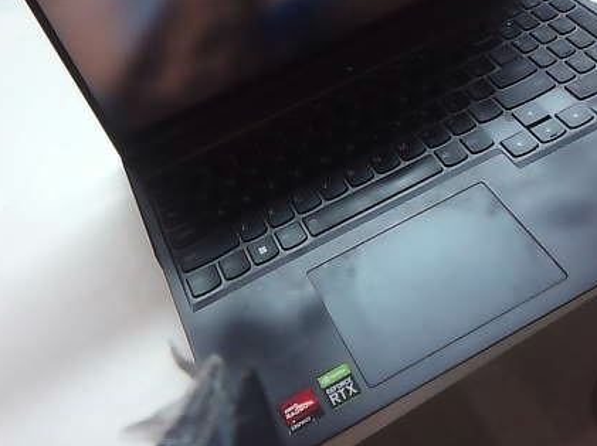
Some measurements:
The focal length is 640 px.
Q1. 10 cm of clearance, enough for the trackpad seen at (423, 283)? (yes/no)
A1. yes

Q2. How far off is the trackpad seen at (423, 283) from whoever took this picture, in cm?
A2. 35.1 cm

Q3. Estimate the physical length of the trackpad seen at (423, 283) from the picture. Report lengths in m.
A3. 0.117 m

